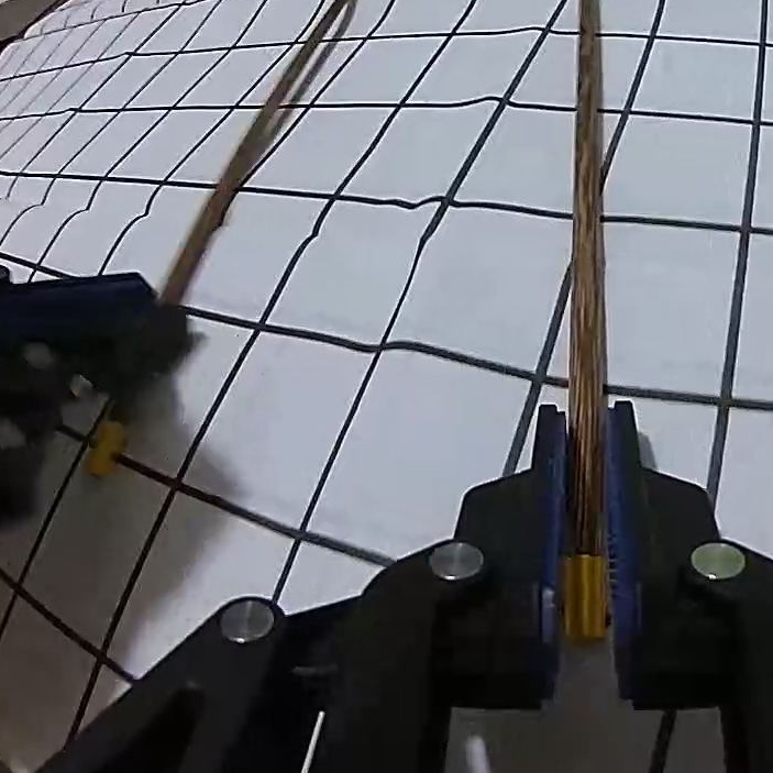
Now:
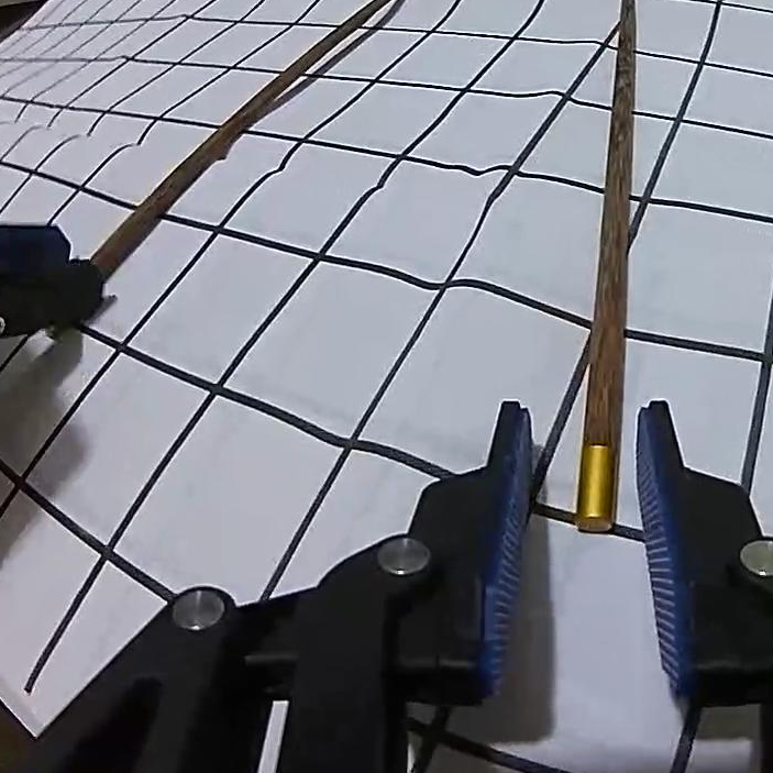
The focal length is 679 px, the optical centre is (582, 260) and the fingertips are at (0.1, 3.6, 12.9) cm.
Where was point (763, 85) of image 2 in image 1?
[722, 54]
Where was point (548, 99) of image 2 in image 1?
[485, 106]
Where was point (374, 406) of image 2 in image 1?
[320, 489]
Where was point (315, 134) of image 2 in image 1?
[252, 178]
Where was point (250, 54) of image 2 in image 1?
[189, 89]
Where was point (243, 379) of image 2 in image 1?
[201, 471]
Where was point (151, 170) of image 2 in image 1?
[99, 241]
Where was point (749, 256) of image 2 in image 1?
[708, 276]
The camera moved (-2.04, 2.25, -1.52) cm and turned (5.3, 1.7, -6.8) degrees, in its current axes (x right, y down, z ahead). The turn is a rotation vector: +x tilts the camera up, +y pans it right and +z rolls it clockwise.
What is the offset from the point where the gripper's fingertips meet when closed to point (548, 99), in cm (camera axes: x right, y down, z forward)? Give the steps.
In image 1: (485, 106)
Lens distortion: small
Corrected for the turn = (485, 106) rotated by (-5.3, -1.7, 6.8) degrees = (481, 159)
Shift in x = 481 - 548 = -67 px
Pixels from centre = 481 - 582 = -101 px
Depth = (focal length × move right - pixels from centre × move ahead) / shift = (679 × (-2.04) - (-101) × (-1.52)) / (-67) = (-1385.16 - 153.52) / (-67) = -1538.68 / (-67) = 23.0 cm
Right of the camera ≈ -1.2 cm
Down from the camera ≈ -5.6 cm
From the fingertips = (right, down, depth) - fingertips = (-1.2, -5.6, 23.0) - (0.1, 3.6, 12.9) = (-1.3, -9.2, 10.1) cm
Between the fingers? no
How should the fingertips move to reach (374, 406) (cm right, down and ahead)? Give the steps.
In image 1: (320, 489)
Lens distortion: too large to triangulate
Estimated depth ≈ 13.9 cm
Right of the camera ≈ -4.5 cm
Down from the camera ≈ 3.1 cm
From the fingertips = (right, down, depth) - fingertips = (-4.5, 3.1, 13.9) - (0.1, 3.6, 12.9) = (-4.6, -0.5, 1.0) cm
Between the fingers? maybe
